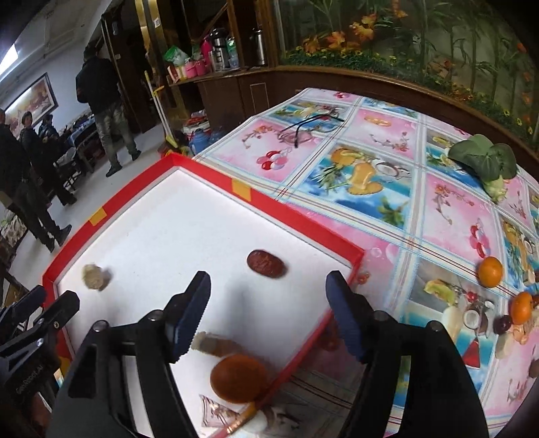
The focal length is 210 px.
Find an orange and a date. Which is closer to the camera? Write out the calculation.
Orange: pixel (239, 377), depth ≈ 8.9 cm
Date: pixel (266, 263), depth ≈ 15.7 cm
Comparison: 8.9 < 15.7
Answer: orange
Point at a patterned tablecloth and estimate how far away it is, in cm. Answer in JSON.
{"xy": [387, 162], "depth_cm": 24.4}
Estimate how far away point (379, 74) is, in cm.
77.4
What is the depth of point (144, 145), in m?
2.423
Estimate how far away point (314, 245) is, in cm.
17.0
